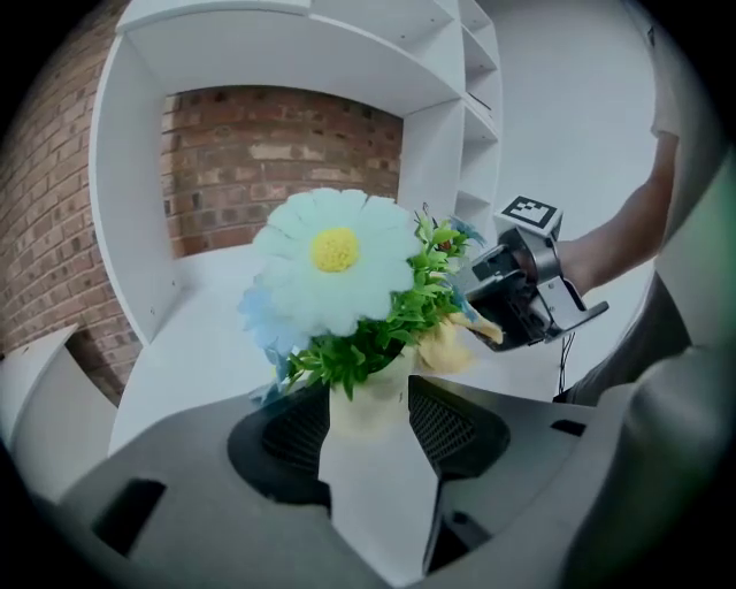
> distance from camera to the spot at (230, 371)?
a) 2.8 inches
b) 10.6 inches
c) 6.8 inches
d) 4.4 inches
c
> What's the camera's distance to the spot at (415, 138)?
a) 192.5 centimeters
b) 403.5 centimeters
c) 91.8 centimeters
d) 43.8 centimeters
d
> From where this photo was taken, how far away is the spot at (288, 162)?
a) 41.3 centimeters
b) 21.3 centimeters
a
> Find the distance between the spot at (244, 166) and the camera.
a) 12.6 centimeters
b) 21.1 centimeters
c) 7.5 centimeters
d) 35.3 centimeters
d
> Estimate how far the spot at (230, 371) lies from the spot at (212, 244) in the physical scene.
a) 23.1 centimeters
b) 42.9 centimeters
b
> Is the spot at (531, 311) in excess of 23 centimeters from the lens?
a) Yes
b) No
b
